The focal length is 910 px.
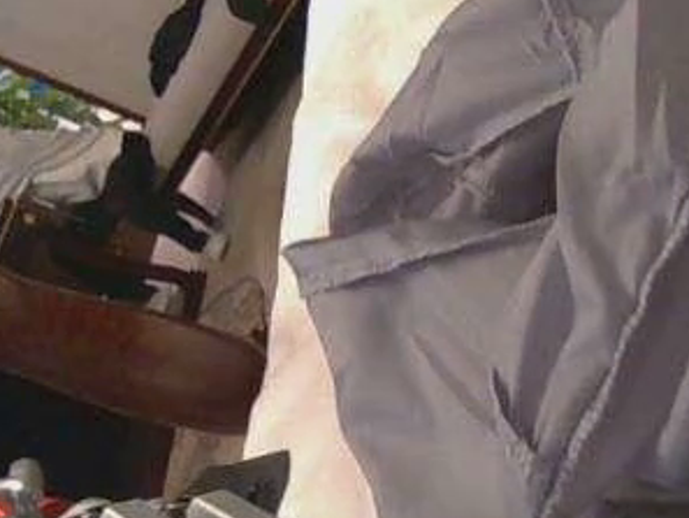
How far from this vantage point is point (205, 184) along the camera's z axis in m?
4.601

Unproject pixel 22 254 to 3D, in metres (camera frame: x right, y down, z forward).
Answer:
(-1.195, -0.016, 3.567)

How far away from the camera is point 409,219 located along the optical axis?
1.132ft

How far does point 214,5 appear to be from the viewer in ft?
11.324

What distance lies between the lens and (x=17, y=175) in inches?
143.46

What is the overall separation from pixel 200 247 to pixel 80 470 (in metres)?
1.023

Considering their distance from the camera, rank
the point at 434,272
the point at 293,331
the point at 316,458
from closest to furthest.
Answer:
the point at 434,272
the point at 316,458
the point at 293,331

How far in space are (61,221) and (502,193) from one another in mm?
3710

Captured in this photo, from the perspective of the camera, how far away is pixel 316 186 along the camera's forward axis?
2.264 feet

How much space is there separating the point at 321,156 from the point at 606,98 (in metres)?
0.492

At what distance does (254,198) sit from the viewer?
142.91 inches

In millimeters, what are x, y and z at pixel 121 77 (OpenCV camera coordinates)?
(-1058, -873, 4537)

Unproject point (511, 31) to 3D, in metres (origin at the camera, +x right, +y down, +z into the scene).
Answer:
(0.063, -0.086, 0.337)

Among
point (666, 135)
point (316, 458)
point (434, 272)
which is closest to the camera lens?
point (666, 135)

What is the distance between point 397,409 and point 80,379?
0.566 meters

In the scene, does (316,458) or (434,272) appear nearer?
(434,272)

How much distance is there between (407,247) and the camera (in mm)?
330

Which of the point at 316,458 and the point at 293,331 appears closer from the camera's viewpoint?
the point at 316,458

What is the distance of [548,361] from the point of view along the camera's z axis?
236 mm

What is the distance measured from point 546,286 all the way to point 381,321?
108 mm

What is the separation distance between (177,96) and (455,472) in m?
3.521

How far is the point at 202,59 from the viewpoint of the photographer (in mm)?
3508

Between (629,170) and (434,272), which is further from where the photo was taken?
(434,272)
